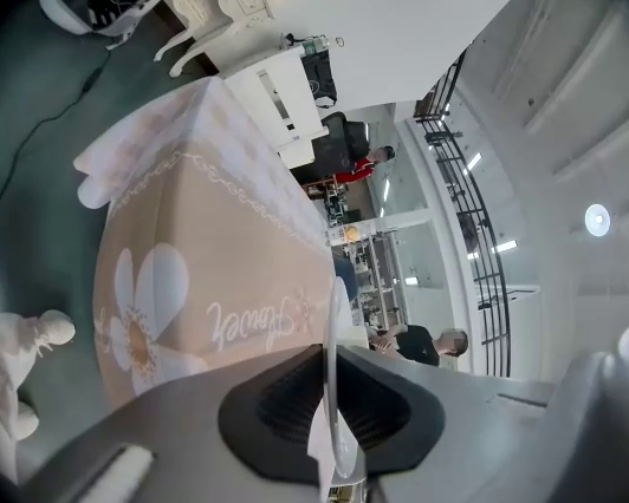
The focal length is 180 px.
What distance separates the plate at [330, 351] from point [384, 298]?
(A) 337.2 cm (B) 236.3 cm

A

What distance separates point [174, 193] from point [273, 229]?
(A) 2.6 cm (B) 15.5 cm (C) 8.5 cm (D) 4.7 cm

B

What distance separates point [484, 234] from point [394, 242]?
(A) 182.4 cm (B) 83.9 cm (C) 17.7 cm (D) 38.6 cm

A

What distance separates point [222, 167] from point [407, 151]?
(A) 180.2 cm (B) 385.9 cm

B

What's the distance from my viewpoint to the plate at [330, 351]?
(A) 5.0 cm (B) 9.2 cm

B

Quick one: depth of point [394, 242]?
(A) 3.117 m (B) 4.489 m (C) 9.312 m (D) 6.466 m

A

